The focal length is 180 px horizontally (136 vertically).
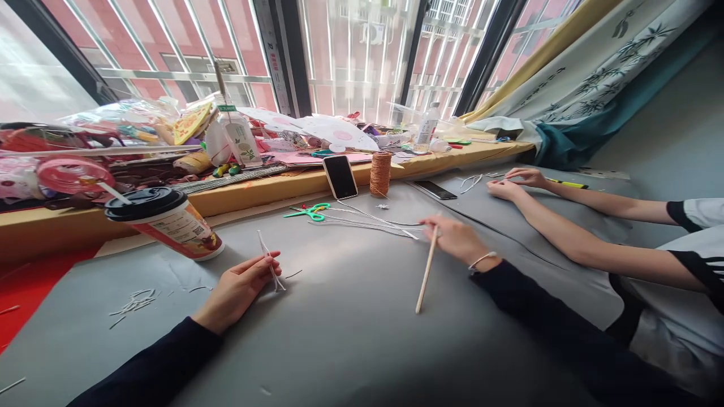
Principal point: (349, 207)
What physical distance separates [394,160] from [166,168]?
2.667ft

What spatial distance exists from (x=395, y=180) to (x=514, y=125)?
1.202 meters

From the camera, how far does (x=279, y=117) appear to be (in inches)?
30.08

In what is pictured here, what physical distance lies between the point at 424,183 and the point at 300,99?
0.885 m

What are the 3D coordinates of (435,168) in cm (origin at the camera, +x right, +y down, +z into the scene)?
(37.5, -22.4, 77.6)

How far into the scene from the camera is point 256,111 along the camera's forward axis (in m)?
0.742

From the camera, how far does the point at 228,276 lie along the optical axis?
10.62 inches

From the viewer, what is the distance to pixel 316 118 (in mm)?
818

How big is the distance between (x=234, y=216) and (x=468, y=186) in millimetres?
901

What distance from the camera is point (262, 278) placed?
1.052ft

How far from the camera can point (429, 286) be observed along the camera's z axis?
0.245 m

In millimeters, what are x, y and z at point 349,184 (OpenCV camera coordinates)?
(2, -104, 594)

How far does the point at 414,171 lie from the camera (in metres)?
0.710

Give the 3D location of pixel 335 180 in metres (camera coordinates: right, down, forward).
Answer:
(-0.041, -0.116, 0.569)

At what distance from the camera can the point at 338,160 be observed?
55.8 centimetres

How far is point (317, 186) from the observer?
0.583 m
